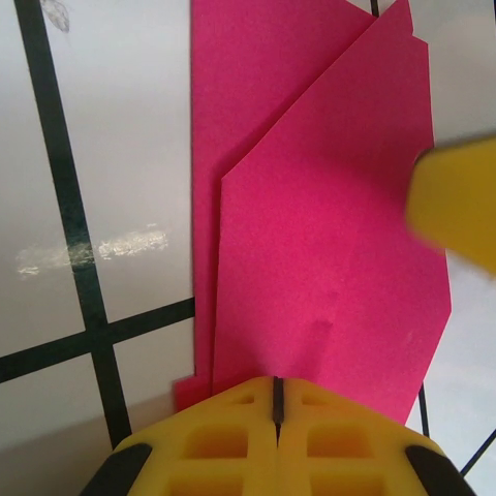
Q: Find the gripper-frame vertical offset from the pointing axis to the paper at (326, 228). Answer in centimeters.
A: up: 2.8
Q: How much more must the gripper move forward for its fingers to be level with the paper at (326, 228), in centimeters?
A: 3.3
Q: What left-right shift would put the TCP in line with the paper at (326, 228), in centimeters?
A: right: 1.3
